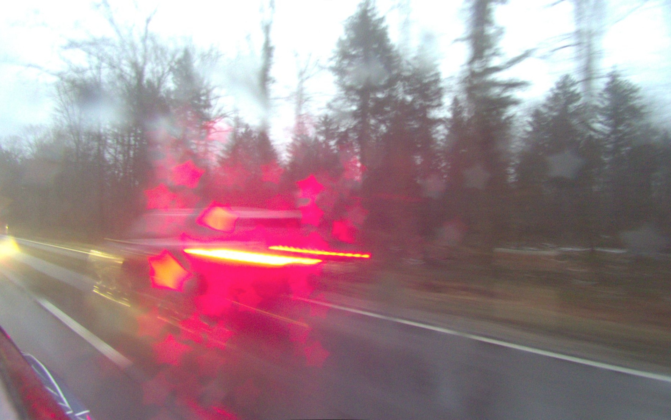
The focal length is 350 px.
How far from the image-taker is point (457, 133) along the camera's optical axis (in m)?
16.5

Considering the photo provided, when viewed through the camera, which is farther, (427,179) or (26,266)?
(427,179)

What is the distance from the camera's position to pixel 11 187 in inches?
2949

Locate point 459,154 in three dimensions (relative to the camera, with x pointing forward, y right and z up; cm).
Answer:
(1627, 605, 248)

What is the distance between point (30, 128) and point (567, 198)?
99.9m

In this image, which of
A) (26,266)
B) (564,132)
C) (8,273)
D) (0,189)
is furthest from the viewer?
(0,189)

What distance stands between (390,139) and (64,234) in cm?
3750

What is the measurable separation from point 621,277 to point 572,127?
21.3ft

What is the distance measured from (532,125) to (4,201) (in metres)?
97.4

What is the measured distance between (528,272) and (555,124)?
10421 millimetres

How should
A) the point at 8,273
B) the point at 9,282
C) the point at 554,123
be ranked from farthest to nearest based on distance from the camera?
the point at 554,123 → the point at 8,273 → the point at 9,282

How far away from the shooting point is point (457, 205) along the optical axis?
643 inches

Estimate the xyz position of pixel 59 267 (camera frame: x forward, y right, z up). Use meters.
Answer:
(10.82, -8.41, -1.78)

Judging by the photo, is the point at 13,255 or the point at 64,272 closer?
the point at 64,272

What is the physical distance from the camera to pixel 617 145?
12.4 m

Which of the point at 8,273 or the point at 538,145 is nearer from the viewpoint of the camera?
the point at 8,273

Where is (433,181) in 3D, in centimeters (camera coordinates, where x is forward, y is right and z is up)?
(1579, 469, 118)

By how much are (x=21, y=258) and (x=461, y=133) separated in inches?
750

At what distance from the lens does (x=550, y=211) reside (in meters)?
12.3

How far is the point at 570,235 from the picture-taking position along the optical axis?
1027cm

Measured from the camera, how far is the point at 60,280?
334 inches

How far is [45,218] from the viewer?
47.7 m

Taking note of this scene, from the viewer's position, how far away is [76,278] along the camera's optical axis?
885 cm
